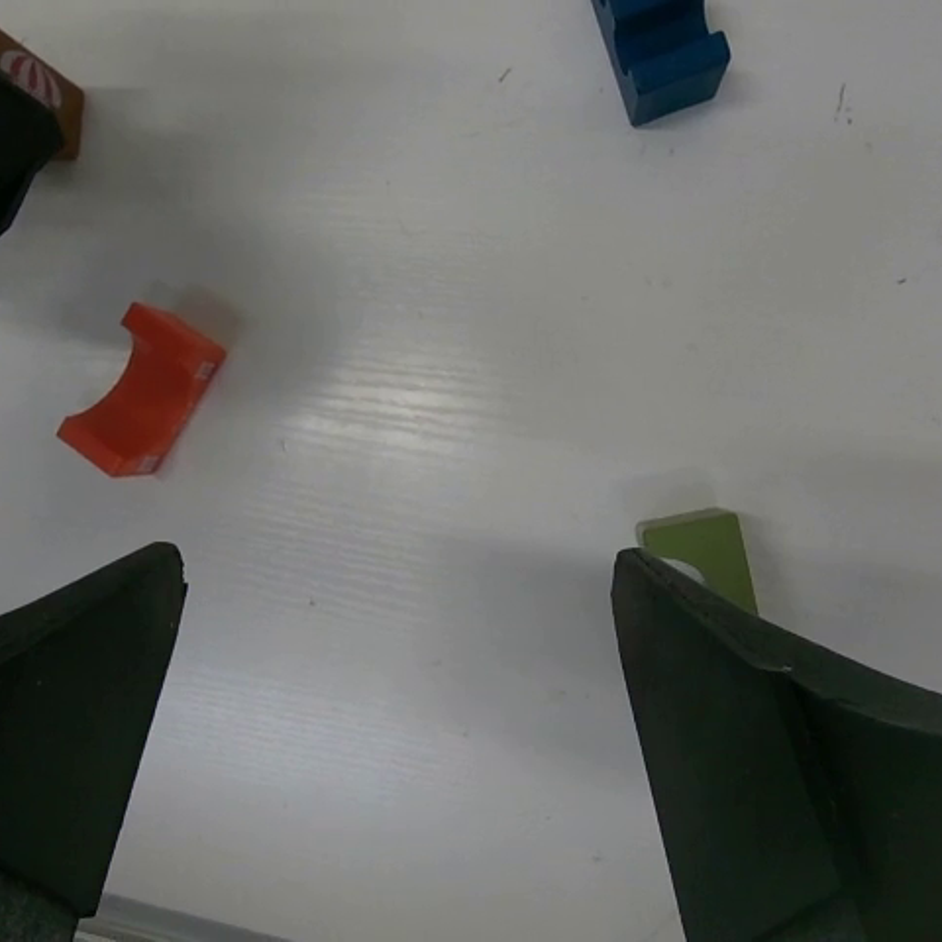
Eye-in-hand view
<question>If the photo is cropped starting at the lower edge, would the orange-red block at (x=134, y=426) be removed before the brown block at (x=16, y=57)?</question>
<answer>yes</answer>
<question>Suppose the arm on whichever side of the frame is closer handles the brown block at (x=16, y=57). Is that the right-side arm?</question>
<answer>no</answer>
<question>Is the brown block at (x=16, y=57)'s pixel x-coordinate greater than half the image width?</question>
<answer>no</answer>
<question>Would a block dropped immediately to the image-right of the orange-red block at (x=134, y=426) crowd the space between the orange-red block at (x=134, y=426) and the dark blue block at (x=670, y=63)?</question>
<answer>yes</answer>
<question>Seen from the camera, does reaching the orange-red block at (x=134, y=426) from its right put the hand between the dark blue block at (x=670, y=63) and the orange-red block at (x=134, y=426)?</question>
<answer>yes</answer>
